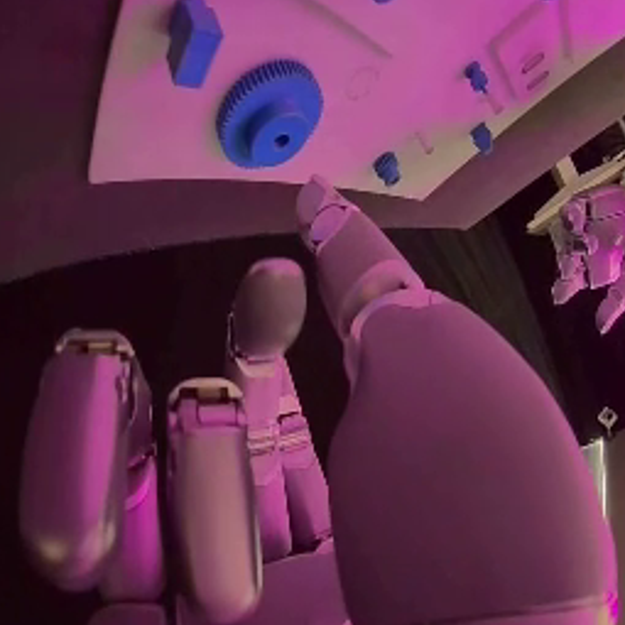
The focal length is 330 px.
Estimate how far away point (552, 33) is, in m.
0.181
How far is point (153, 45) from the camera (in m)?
0.097
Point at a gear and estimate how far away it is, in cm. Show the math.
Location: (268, 113)
Opposite edges: (226, 157), (311, 72)
Apparent span = √((311 - 226)² + (157 - 72)²) = 120 px
Real span ≈ 5.7 cm
Distance = focal length · real span / apparent span = 330 · 5.7 / 120 = 15.7 cm
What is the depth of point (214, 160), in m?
0.177
